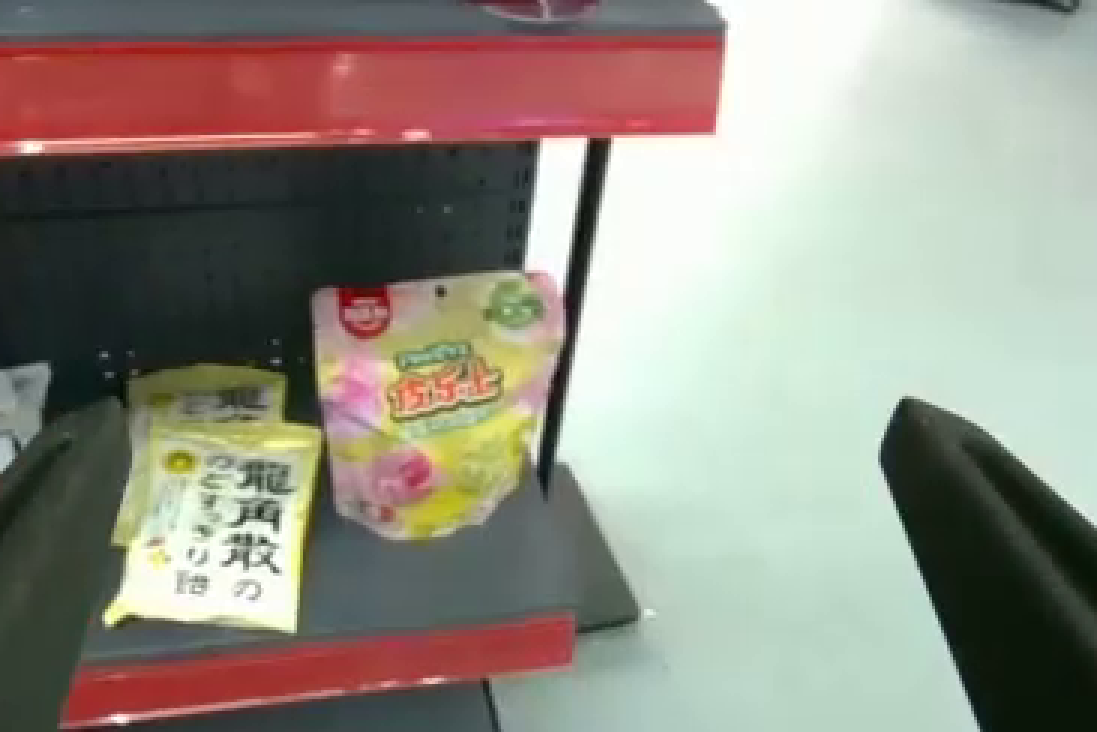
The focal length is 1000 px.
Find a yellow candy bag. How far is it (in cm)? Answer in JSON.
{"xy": [211, 568], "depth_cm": 70.8}
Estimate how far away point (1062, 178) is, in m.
2.448
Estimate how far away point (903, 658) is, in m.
1.437
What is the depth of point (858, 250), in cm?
216.2
